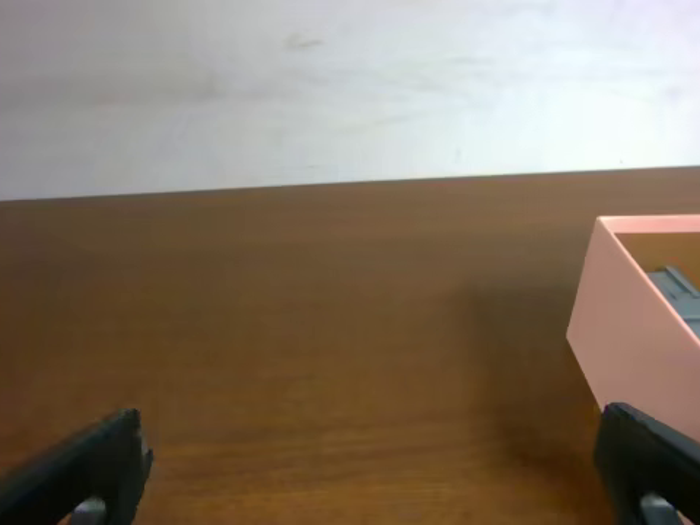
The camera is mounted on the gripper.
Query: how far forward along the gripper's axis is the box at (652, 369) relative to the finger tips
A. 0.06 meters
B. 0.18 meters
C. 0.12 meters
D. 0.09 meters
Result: C
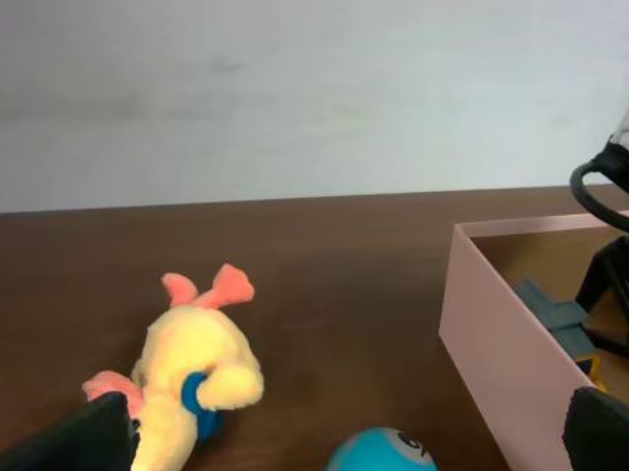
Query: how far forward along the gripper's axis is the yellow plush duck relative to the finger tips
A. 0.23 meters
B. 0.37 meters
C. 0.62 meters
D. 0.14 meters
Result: D
